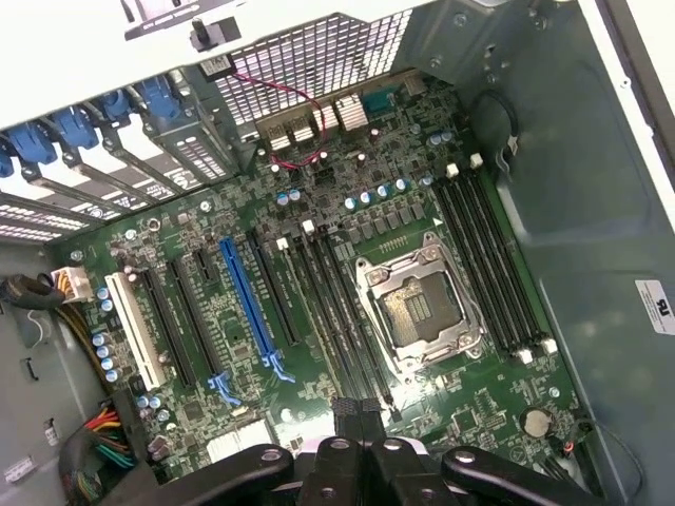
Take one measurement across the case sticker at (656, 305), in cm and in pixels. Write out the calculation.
Actual size ~ 3.0 cm
Edges: (646, 280), (669, 334)
Apparent size = sqrt((669 - 646)**2 + (334 - 280)**2) = 59 px
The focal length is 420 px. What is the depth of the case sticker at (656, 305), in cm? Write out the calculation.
Depth = focal length * actual size / apparent size = 420 * 3.0 / 59 = 21.4 cm
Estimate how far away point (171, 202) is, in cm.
31.2
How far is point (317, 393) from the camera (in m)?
0.31
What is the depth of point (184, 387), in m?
0.29
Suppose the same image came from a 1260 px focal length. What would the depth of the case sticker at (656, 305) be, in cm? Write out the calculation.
Depth = focal length * actual size / apparent size = 1260 * 3.0 / 59 = 64.1 cm
